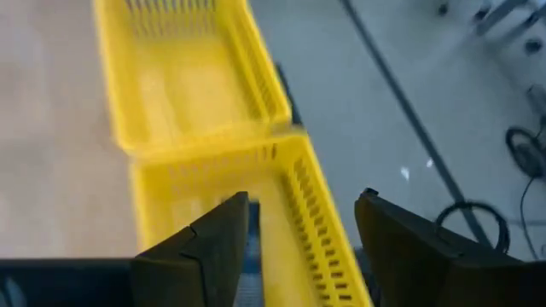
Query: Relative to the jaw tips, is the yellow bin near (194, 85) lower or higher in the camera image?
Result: higher
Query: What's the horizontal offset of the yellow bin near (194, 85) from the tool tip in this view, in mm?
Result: 83 millimeters left
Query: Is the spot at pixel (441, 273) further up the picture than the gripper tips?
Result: no
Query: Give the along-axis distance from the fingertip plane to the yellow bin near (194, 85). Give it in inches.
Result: 6.5 inches
